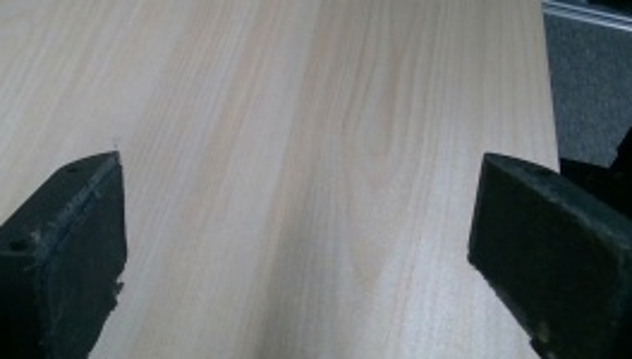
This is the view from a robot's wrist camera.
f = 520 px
Operator: which is deeper point column 468, row 269 or point column 73, row 278
Robot: point column 468, row 269
Operator: 0.5 metres — is point column 209, row 61 closer than that to the camera? (yes/no)
Robot: Yes
Operator: how far away is point column 456, row 259 from the camera in this shot
Report lengths in m. Leave out the unit.
Robot: 0.188
